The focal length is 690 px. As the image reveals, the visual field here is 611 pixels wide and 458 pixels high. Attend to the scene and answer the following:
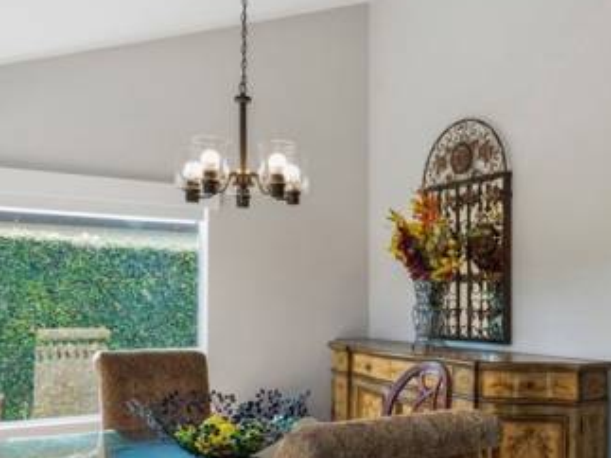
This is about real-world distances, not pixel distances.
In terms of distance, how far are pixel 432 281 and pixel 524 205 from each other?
2.30 ft

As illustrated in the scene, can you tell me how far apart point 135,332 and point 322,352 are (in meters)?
1.32

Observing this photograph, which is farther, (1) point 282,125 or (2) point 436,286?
(1) point 282,125

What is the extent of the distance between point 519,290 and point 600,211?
2.34ft

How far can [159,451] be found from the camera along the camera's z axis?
8.81 ft

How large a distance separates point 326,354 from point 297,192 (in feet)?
7.97

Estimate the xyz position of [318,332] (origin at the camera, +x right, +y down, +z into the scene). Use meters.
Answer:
(0.11, 0.76, 5.05)

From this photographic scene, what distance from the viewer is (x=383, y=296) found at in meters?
5.07

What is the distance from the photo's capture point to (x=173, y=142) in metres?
4.70

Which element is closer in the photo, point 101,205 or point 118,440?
point 118,440

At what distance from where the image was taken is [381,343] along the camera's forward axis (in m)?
4.56

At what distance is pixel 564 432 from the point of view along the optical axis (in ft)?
10.4

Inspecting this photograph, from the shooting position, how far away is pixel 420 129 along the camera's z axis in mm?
4835

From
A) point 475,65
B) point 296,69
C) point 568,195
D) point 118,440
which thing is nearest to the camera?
point 118,440

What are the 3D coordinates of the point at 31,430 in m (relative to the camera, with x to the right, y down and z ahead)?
(-1.61, 1.21, 4.26)

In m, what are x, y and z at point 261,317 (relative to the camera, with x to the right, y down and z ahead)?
(-0.28, 0.63, 4.87)

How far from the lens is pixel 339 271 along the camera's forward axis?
5.16m

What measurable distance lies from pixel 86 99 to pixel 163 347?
5.28 feet

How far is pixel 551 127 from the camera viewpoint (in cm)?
380

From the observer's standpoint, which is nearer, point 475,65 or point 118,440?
point 118,440

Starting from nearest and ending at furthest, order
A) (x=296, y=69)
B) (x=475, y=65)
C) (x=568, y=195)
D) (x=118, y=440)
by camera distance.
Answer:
(x=118, y=440), (x=568, y=195), (x=475, y=65), (x=296, y=69)

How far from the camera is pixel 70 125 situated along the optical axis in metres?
4.45

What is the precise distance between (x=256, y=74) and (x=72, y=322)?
2.05m
